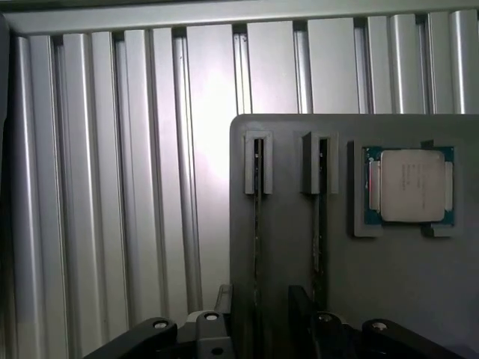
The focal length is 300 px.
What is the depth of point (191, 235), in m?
0.19
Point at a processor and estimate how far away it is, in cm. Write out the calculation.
Location: (409, 187)
Edges: (365, 185), (452, 185)
Span in pixels = 452 - 365 = 87 px
Real span: about 5.1 cm
Depth = focal length * real span / span in pixels = 300 * 5.1 / 87 = 17.6 cm
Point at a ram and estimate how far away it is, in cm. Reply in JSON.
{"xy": [258, 224], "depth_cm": 17.9}
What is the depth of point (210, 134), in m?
0.19
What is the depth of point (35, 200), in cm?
19.1
